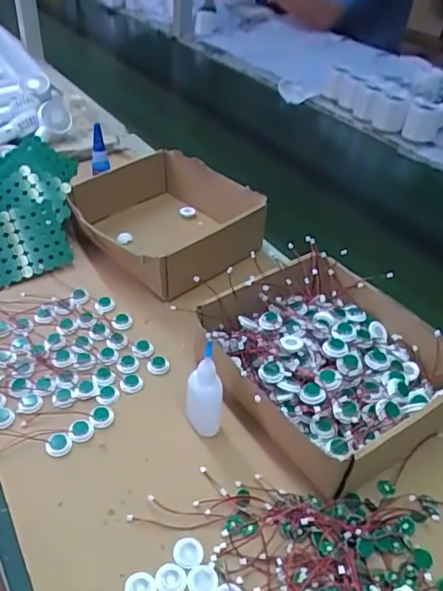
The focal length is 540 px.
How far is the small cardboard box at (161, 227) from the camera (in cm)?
71.5
